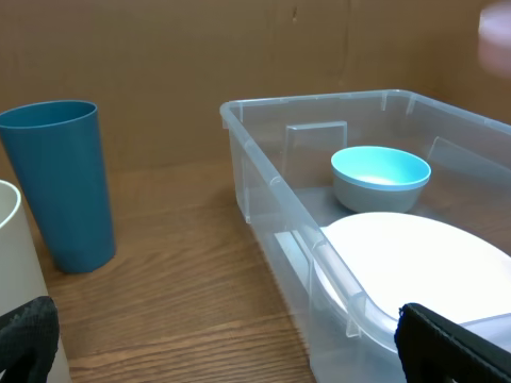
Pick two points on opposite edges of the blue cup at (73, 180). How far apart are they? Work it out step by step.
Real size ≈ 18.0 cm
Opposite edges: (40, 103), (108, 261)
Size in pixels = √((108 − 40)² + (261 − 103)²) = 172 px
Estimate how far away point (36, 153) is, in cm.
29.7
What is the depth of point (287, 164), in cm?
49.2
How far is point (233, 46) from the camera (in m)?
0.561
